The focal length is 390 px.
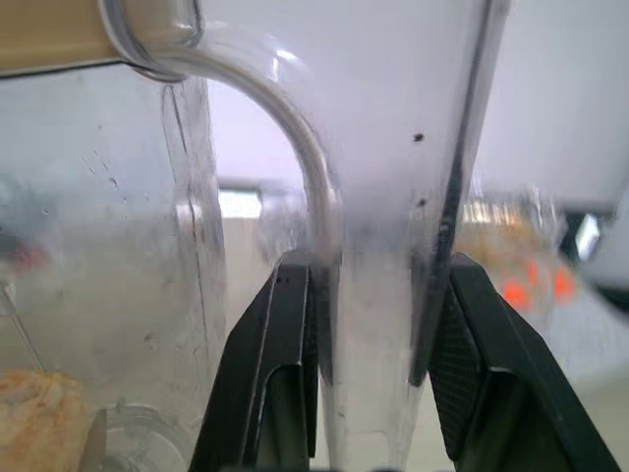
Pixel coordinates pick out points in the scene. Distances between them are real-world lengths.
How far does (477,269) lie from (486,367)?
22 millimetres

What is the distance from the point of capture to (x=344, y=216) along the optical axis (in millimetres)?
72

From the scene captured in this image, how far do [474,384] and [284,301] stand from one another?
0.110 feet

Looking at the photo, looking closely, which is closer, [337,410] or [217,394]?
[217,394]

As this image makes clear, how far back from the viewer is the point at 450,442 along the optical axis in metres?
0.07

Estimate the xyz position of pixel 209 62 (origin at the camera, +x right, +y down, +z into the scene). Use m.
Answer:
(-0.018, -0.030, 0.068)

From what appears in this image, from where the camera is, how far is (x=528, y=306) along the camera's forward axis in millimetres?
399

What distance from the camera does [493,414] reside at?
2.40 inches

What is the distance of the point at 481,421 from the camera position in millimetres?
62

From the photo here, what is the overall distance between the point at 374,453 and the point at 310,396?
0.151ft

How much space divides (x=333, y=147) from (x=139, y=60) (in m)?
0.04

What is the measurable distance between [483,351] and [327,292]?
30 mm

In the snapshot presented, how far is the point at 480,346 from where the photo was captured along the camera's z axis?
0.202 feet

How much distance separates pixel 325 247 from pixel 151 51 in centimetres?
4.5

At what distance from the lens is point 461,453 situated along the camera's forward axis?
0.220 ft

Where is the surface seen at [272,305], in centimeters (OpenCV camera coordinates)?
(-0.7, 1.2, 6.8)

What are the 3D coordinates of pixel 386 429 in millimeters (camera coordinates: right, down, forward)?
(18, 46, 93)

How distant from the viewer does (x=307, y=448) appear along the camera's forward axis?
0.07 meters

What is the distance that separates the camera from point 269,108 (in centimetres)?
7.1
